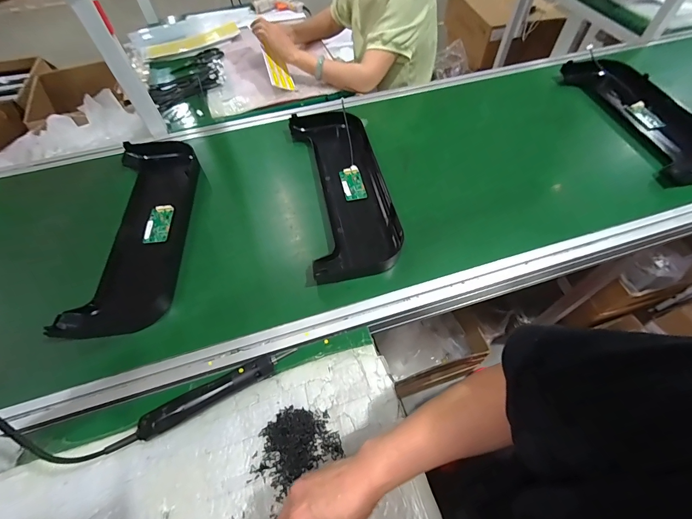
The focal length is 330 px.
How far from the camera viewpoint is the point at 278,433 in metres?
0.485

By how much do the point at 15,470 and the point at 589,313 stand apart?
1.552 meters

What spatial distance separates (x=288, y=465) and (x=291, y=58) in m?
0.990

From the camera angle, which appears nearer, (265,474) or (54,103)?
(265,474)

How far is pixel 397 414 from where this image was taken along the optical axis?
1.650 feet

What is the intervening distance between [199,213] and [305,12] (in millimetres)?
1053

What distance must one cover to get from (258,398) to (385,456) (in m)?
0.252

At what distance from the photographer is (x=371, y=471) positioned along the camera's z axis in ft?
1.085

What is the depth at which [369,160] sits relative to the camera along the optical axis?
31.16 inches

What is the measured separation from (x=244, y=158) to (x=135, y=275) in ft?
1.261

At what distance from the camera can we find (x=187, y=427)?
497mm

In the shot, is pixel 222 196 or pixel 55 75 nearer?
pixel 222 196

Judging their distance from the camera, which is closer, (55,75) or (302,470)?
(302,470)

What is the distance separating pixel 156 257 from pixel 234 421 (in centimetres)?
37.3

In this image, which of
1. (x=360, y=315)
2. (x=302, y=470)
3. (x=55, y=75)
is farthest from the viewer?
(x=55, y=75)

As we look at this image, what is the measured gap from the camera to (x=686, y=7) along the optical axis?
4.106 ft

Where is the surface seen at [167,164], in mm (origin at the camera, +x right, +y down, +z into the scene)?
(-438, -234, 800)

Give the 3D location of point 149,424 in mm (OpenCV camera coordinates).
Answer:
(-274, 230, 466)

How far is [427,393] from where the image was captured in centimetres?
123.8

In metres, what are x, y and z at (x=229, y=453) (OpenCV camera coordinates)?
(-0.167, 0.277, 0.478)

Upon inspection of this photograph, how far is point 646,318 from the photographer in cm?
135.7

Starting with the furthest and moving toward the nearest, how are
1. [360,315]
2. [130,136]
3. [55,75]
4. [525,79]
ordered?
[55,75]
[130,136]
[525,79]
[360,315]

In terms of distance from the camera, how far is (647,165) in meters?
0.772
